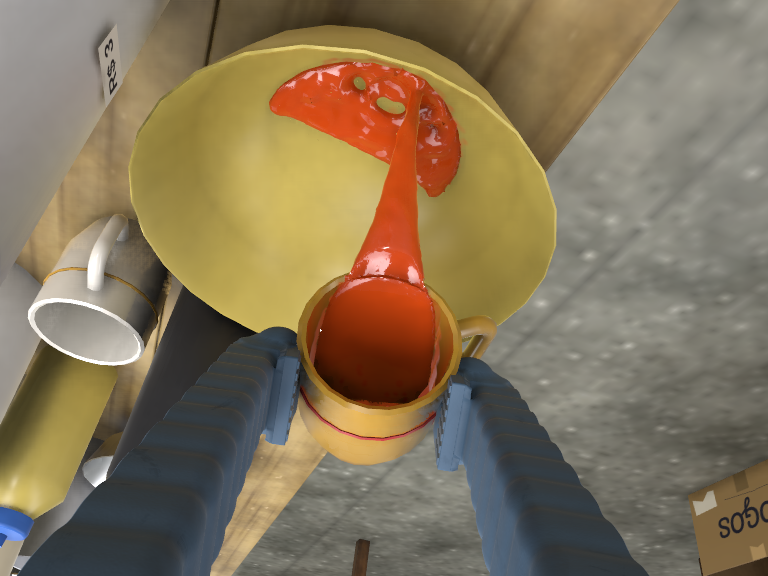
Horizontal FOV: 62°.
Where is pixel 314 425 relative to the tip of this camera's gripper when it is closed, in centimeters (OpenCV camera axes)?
(-2.7, 1.7, 1.3)

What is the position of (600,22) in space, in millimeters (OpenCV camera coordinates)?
(104, -128, 308)

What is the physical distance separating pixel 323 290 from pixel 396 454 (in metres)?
0.091

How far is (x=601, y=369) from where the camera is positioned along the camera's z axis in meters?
1.897

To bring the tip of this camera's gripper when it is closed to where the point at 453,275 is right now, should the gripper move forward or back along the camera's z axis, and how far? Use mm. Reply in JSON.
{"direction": "forward", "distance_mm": 107}

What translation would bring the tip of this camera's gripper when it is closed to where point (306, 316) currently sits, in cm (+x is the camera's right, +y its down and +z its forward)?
(-2.8, -3.7, -0.9)

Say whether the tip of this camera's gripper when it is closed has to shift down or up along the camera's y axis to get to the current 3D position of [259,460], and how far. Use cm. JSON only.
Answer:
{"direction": "down", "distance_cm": 15.4}

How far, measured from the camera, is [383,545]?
3.368m

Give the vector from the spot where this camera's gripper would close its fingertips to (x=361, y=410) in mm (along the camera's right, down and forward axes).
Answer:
(-3, 1, -31)

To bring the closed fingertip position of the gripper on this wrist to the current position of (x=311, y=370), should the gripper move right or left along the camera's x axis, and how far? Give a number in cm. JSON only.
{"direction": "left", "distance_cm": 2.4}

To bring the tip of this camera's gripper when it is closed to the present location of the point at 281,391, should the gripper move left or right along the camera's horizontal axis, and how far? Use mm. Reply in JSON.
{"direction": "left", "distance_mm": 35}

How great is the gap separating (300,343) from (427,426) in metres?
0.079

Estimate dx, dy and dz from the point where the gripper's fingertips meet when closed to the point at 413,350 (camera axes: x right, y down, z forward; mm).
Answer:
(22, -18, 29)

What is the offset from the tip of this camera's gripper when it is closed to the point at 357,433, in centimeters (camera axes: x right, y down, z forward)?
(-0.5, 1.5, -1.0)

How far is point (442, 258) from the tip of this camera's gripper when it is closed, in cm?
13.7

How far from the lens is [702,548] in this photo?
2338mm

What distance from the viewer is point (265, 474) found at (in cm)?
78.9

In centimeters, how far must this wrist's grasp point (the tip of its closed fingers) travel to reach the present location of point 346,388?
6.2

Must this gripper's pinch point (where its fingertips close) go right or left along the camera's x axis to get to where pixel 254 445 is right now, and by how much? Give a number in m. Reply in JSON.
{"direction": "left", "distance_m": 0.038}

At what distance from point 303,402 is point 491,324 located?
100 mm
